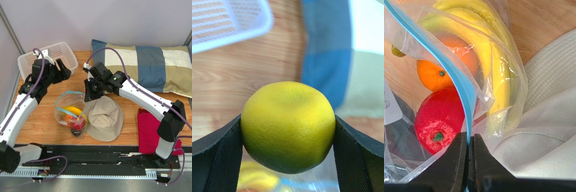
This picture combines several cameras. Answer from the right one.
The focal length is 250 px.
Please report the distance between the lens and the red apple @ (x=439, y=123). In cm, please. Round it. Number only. 25
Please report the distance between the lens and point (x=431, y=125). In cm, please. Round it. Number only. 26
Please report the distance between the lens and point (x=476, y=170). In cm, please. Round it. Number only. 9
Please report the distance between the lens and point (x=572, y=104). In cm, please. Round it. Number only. 22
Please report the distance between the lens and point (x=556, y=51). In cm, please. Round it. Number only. 29
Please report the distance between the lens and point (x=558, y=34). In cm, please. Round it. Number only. 29
